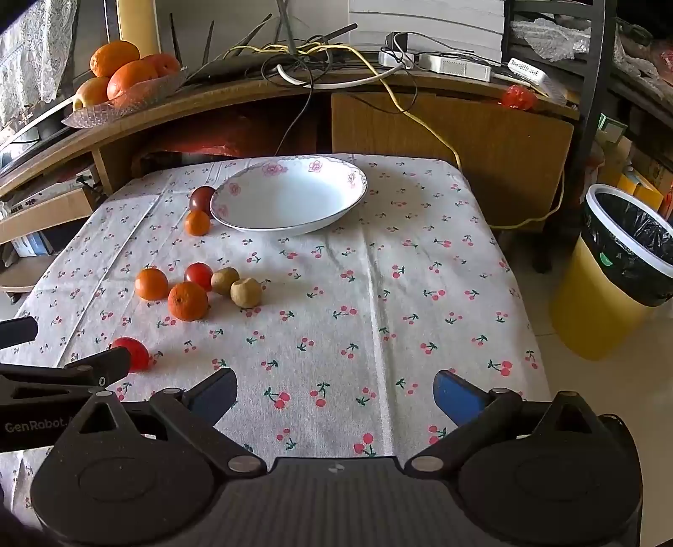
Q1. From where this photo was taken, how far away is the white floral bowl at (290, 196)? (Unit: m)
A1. ~0.373 m

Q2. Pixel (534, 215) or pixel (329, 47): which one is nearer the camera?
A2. Pixel (329, 47)

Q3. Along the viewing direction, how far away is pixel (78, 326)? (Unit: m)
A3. ~0.236 m

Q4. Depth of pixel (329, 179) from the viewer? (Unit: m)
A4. ~0.384 m

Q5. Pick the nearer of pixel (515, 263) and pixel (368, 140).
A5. Pixel (368, 140)

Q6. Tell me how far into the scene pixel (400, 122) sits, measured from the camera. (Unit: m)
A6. ~0.408 m

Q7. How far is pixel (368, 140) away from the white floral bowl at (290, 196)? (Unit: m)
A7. ~0.164 m

